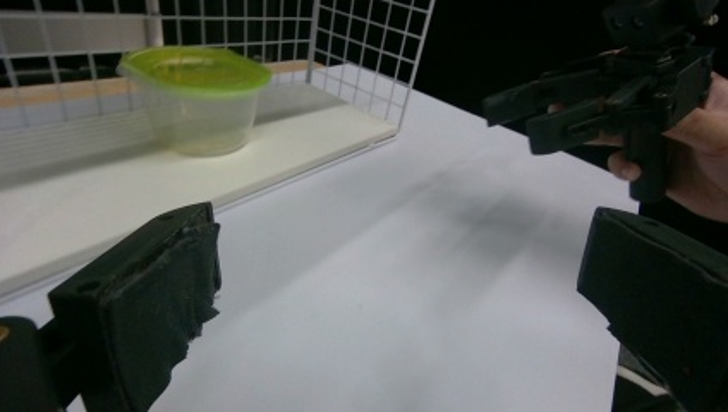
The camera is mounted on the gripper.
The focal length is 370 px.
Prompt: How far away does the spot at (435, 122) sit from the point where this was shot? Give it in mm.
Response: 522

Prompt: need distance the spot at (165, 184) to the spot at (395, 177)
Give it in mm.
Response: 204

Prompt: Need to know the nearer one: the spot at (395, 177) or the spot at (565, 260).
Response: spot at (565, 260)

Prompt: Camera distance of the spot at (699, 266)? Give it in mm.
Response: 67

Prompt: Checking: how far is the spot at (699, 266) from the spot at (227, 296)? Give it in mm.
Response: 204

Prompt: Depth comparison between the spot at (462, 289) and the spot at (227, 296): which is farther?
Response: spot at (462, 289)

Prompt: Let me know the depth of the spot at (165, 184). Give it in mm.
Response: 261

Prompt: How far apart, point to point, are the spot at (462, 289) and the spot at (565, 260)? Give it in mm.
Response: 116

